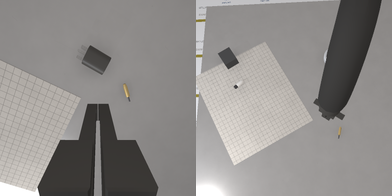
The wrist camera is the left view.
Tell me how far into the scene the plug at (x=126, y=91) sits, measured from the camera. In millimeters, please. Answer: About 251 millimeters from the camera.
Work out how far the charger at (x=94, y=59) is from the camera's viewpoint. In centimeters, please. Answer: The depth is 20 centimeters.
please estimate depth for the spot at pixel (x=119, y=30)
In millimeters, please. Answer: About 225 millimeters.
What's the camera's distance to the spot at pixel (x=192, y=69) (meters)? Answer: Approximately 0.25 meters.
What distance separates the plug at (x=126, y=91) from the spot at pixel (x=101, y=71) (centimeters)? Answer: Somewhere around 8 centimeters.
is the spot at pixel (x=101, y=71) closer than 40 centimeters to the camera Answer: yes
